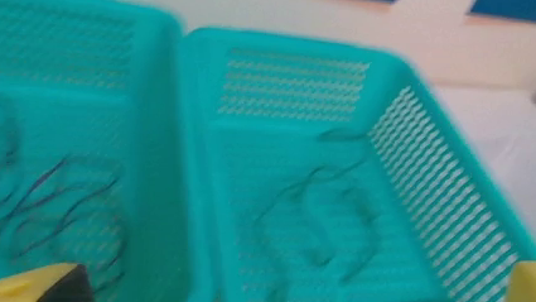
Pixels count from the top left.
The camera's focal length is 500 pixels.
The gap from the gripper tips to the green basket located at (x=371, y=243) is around 41 centimeters.
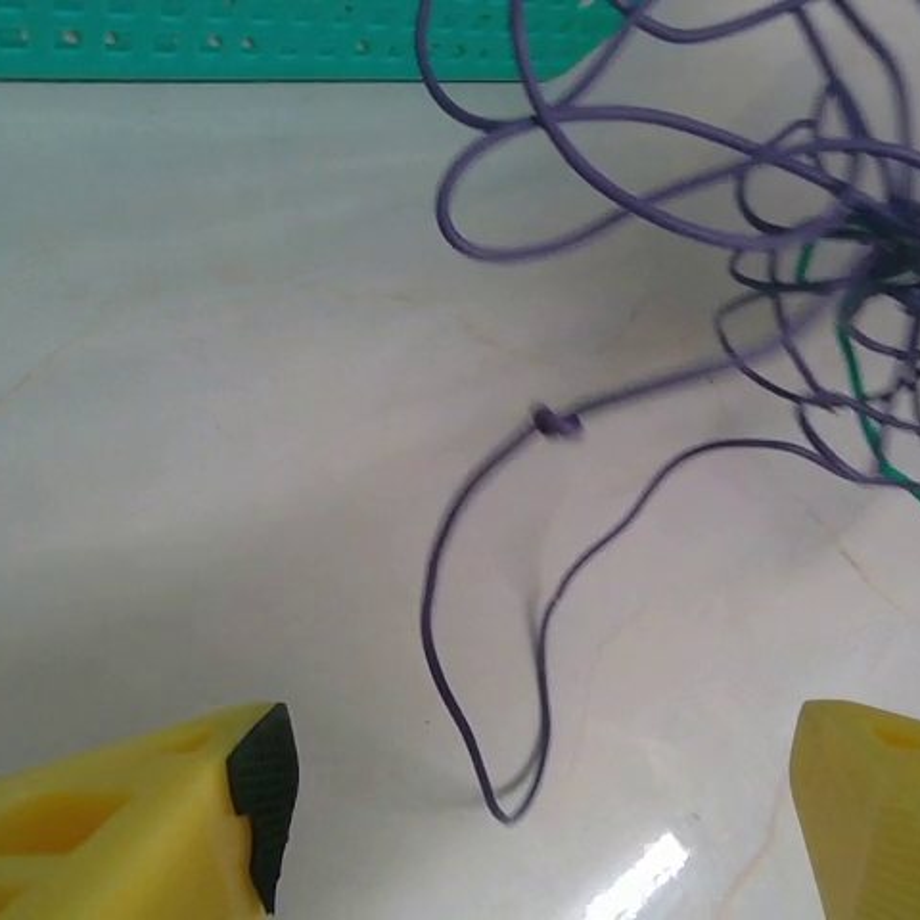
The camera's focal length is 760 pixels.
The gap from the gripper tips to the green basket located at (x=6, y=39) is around 18 centimeters.
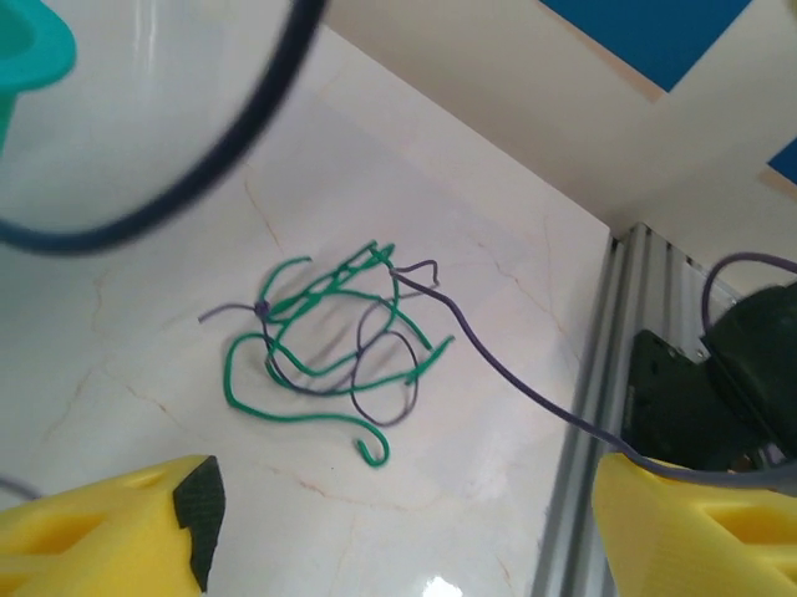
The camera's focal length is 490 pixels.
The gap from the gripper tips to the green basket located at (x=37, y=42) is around 20 centimeters.
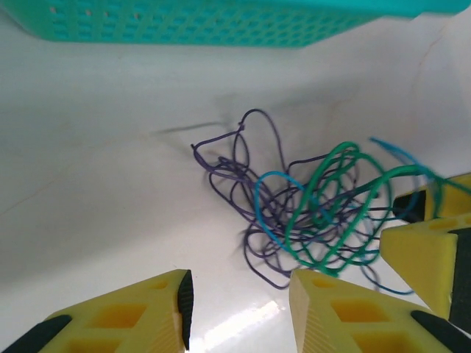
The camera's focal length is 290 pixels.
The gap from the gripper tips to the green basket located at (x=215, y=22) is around 13 centimeters.
